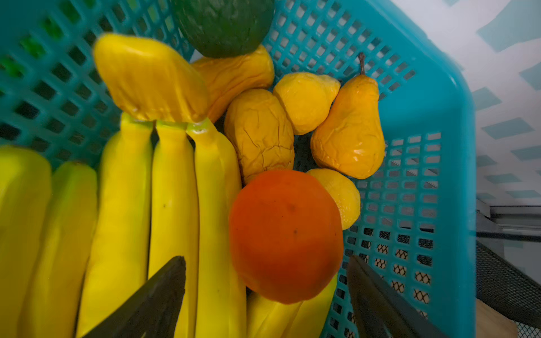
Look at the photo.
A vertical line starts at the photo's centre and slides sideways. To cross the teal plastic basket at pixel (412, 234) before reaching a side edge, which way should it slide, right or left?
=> right
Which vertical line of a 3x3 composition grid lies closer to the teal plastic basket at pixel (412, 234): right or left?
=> right
